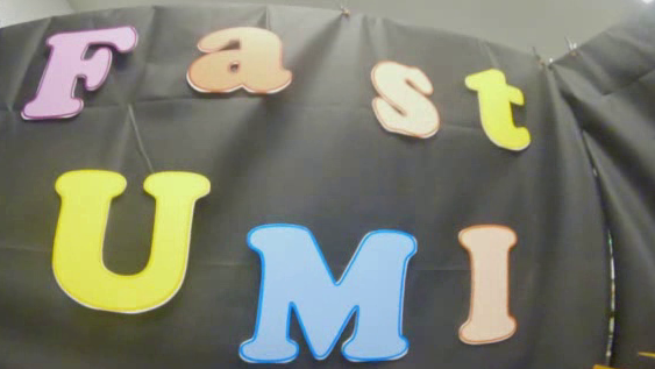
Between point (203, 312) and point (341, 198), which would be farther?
point (341, 198)

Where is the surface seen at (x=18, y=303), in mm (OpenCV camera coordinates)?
(-644, 274, 546)

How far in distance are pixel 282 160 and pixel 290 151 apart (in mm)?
29

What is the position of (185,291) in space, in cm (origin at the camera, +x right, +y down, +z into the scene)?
(-27.2, 23.6, 65.6)

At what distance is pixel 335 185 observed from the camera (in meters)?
0.815

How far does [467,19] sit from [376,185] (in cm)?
190.0

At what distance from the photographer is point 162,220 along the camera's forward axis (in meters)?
0.690

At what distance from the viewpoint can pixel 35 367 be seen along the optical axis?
50.9cm

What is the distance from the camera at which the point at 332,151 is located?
33.01 inches

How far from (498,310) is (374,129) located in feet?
1.875

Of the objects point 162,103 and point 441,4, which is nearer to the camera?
point 162,103

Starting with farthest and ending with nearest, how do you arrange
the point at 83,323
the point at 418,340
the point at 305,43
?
the point at 305,43
the point at 418,340
the point at 83,323

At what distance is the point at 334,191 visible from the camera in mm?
811

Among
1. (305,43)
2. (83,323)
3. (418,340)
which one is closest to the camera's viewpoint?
(83,323)

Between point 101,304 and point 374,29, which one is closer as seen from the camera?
point 101,304

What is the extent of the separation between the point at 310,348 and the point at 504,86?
3.262 feet

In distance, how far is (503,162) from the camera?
949mm

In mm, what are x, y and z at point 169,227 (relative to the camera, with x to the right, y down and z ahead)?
(-314, 94, 688)

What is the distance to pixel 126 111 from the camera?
0.782 metres

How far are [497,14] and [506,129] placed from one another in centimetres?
155.8

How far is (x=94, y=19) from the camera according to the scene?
870mm

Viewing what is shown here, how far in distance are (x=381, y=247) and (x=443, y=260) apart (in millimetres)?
163

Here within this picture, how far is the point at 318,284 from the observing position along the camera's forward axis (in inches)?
28.54
